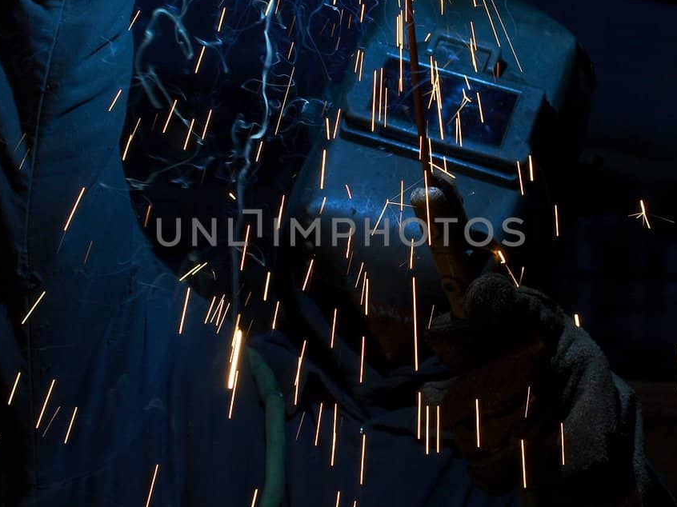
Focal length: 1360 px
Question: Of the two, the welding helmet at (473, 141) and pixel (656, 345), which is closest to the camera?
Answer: welding helmet at (473, 141)

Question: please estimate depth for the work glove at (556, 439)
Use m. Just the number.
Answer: 0.97

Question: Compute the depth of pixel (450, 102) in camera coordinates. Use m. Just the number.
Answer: 1.24

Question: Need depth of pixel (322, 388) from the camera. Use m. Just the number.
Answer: 1.21

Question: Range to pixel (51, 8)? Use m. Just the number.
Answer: 1.09

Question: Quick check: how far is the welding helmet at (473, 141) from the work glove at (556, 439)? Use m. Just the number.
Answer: 0.34

